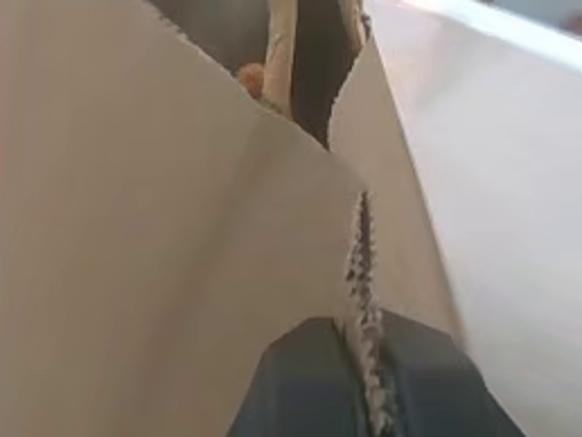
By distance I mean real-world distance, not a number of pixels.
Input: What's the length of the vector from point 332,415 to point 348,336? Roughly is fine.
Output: 12 mm
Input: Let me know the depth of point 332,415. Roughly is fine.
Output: 68 mm
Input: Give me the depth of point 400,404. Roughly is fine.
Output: 69 mm
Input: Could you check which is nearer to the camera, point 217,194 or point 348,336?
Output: point 348,336
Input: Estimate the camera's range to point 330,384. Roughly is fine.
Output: 72 mm
